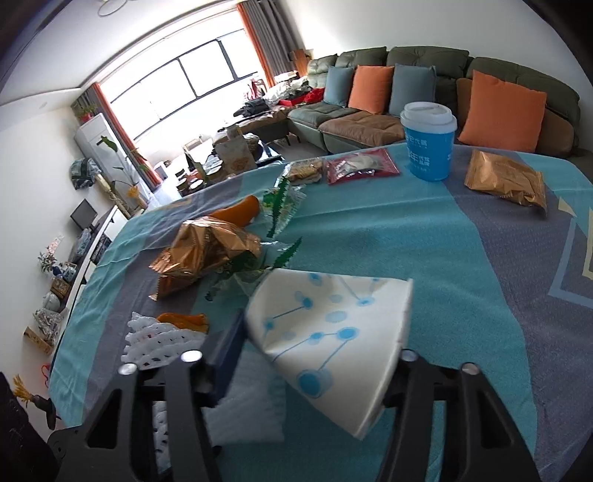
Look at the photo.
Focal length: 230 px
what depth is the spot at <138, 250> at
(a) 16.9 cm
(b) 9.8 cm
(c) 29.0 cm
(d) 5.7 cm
c
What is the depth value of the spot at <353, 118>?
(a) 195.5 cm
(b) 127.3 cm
b
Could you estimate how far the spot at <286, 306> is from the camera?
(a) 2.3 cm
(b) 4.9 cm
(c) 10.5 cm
c
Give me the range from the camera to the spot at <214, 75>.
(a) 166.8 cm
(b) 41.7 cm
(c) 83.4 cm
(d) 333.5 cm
d
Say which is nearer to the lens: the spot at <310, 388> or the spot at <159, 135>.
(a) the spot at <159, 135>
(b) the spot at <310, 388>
b
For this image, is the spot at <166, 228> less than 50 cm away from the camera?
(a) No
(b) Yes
b
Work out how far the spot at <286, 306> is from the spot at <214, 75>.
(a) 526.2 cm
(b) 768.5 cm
a
